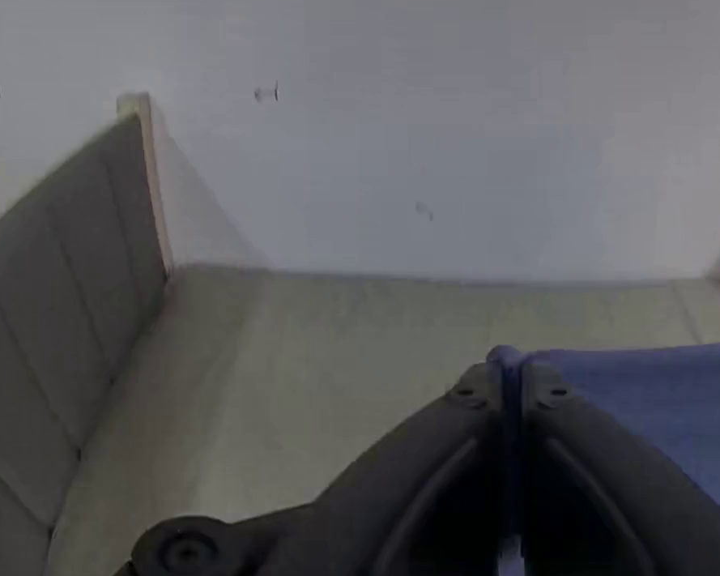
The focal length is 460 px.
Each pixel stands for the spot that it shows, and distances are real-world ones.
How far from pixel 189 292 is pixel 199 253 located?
0.117 metres

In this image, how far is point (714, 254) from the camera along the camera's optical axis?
3.173 ft

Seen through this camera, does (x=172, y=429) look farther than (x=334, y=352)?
No

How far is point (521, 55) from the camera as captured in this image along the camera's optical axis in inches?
28.29

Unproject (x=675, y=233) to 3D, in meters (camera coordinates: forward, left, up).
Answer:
(0.932, -0.758, 0.106)

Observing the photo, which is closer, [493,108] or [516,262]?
[493,108]

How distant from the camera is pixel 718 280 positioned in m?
0.993

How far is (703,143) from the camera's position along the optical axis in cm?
78.0

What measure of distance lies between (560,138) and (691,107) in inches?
12.40

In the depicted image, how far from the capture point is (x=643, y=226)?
36.45 inches

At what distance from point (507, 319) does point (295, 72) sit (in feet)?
2.108

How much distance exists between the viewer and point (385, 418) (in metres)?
0.747

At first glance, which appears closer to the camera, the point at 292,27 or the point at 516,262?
the point at 292,27

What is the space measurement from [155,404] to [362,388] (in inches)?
14.13

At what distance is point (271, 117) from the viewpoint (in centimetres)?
84.7

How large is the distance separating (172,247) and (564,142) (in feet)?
2.961

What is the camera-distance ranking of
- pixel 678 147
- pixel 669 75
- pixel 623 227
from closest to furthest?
pixel 669 75 < pixel 678 147 < pixel 623 227

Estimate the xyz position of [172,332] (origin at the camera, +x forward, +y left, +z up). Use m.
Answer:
(0.891, 0.373, -0.099)

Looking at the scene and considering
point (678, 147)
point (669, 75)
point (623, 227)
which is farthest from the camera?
point (623, 227)

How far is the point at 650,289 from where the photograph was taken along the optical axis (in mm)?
984

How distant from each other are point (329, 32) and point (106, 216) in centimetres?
50.8

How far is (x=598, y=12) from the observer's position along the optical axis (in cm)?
64.4

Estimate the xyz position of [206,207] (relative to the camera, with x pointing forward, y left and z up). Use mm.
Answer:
(982, 338, 156)
